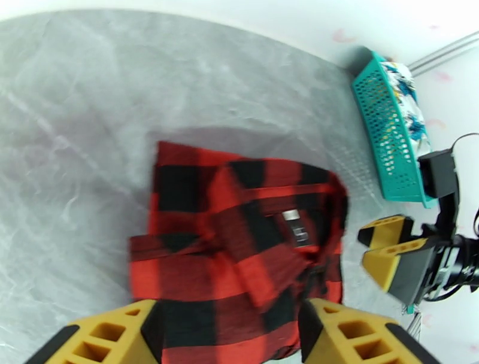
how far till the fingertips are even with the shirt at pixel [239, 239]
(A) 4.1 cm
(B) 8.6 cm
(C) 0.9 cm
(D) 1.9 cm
(B) 8.6 cm
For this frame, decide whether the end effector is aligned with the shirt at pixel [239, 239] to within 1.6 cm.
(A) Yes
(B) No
(B) No
